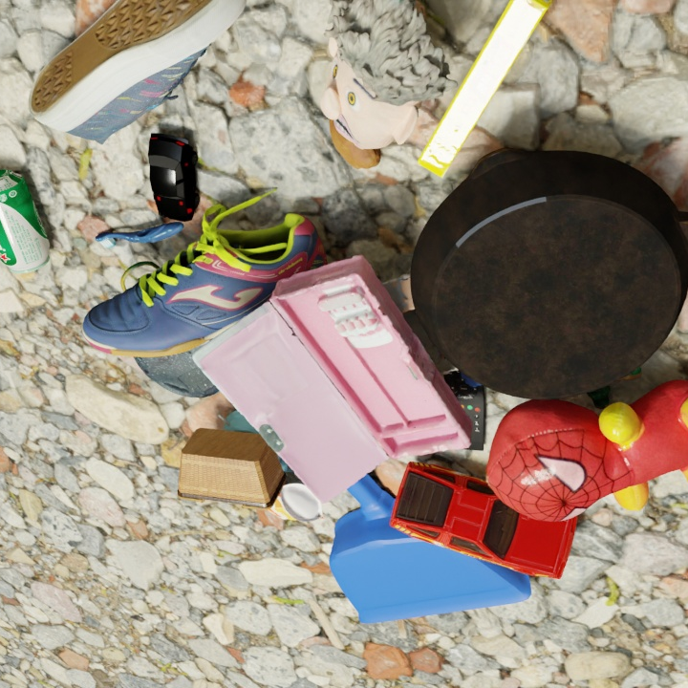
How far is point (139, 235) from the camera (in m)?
0.870
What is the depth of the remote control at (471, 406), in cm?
89.4
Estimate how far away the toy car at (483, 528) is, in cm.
93.0
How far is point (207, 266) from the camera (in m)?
0.775
